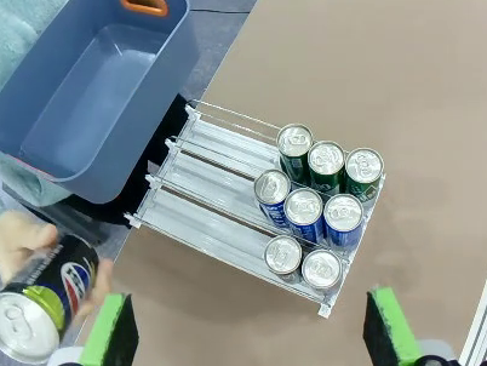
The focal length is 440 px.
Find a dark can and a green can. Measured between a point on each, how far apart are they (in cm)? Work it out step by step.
Dark can: at (29, 314), depth ≈ 28.2 cm
Green can: at (326, 154), depth ≈ 59.2 cm
Gap in the image plane ≈ 29.5 cm
Depth gap = 59.2 - 28.2 = 31.0 cm
Straight-line distance = √(gap in the image plane² + depth gap²) = √(29.5² + 31.0²) = 42.8 cm
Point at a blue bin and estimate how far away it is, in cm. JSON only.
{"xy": [78, 112], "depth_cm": 61.9}
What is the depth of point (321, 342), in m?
0.627
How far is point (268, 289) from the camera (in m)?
0.675
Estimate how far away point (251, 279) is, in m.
0.686
